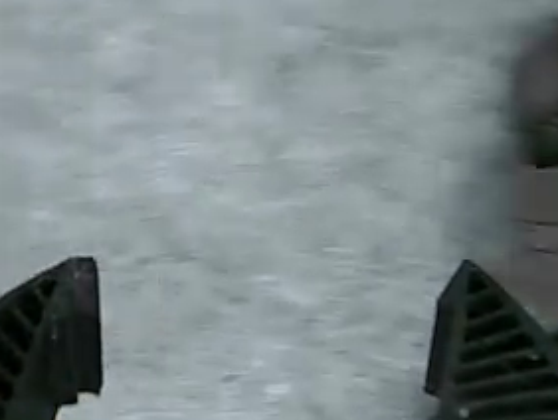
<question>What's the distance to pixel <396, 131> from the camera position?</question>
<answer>20.3 cm</answer>
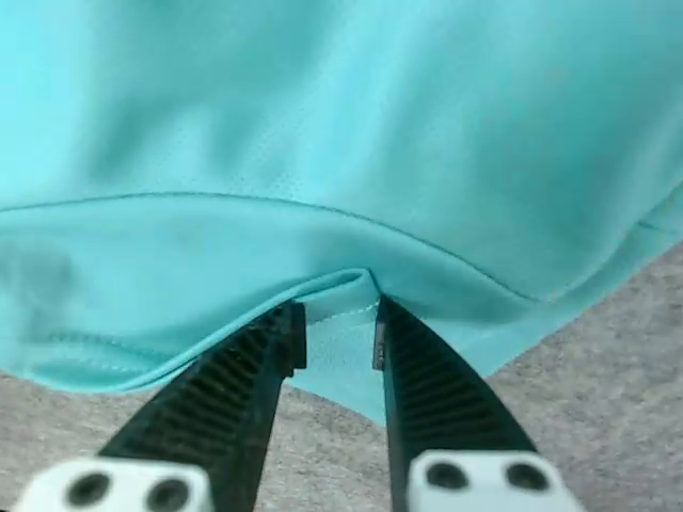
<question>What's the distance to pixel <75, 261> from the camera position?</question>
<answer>12.3 cm</answer>
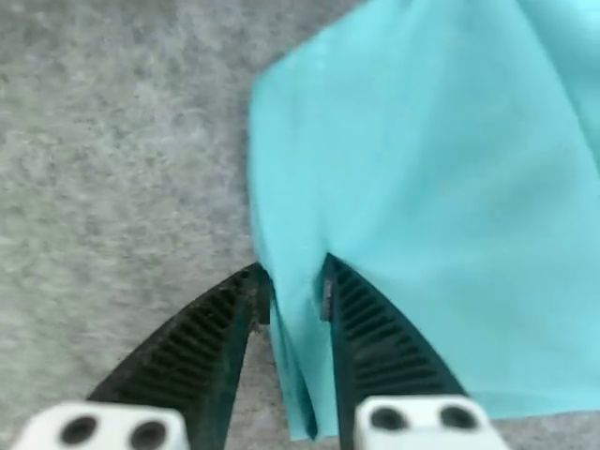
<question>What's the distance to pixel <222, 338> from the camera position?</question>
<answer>9.9 cm</answer>
